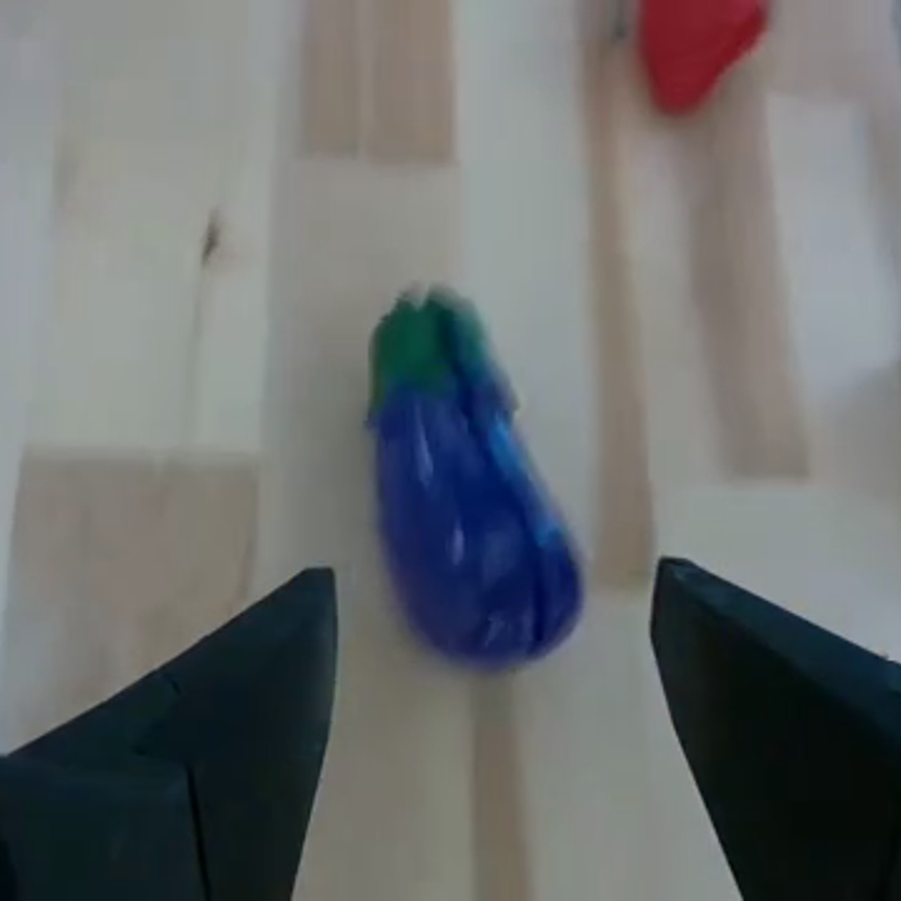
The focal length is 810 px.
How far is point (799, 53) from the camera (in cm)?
23.1
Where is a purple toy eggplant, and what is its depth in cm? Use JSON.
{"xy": [466, 516], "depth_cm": 14.2}
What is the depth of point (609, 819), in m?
0.17
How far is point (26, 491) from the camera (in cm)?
15.9
